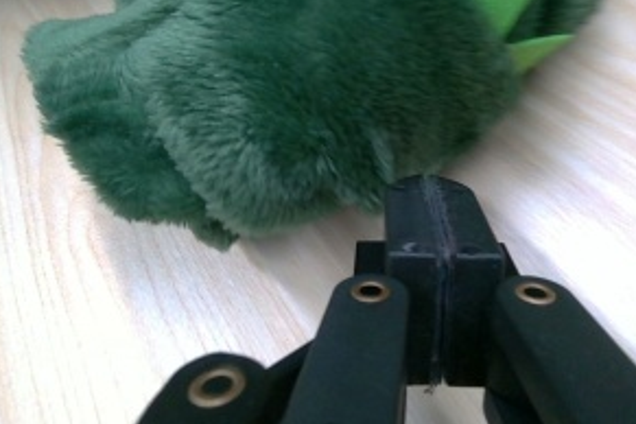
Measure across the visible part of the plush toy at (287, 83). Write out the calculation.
True size ~ 10.8 cm
Endpoints: (33, 83), (519, 83)
Size in the image = 519 - 33 = 486 px
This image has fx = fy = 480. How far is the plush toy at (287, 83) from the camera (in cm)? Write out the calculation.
Distance = focal length * true size / size in the image = 480 * 10.8 / 486 = 10.7 cm
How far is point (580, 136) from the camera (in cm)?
13.4
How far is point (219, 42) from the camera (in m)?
0.10
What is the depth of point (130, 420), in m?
0.12
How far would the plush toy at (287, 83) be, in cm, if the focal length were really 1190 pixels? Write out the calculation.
Distance = focal length * true size / size in the image = 1190 * 10.8 / 486 = 26.4 cm
